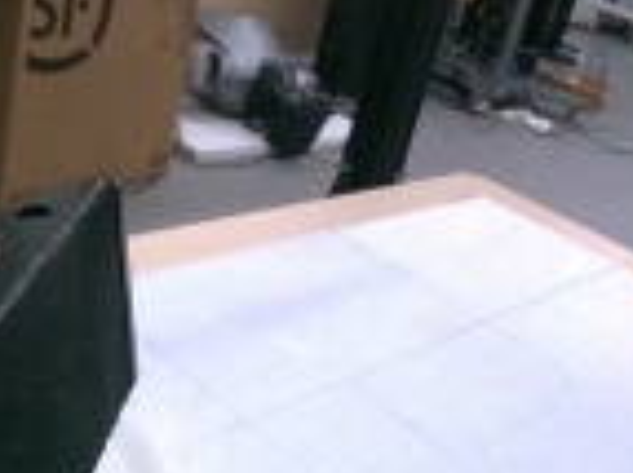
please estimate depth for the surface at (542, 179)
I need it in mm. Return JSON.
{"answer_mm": 3081}
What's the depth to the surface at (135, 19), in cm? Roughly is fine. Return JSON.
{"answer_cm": 200}
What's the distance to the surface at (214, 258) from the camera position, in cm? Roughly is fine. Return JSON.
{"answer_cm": 59}
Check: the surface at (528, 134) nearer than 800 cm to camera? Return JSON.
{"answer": true}
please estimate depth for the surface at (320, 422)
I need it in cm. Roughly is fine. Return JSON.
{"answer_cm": 46}
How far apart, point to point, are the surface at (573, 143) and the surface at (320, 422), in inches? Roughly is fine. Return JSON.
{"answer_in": 128}
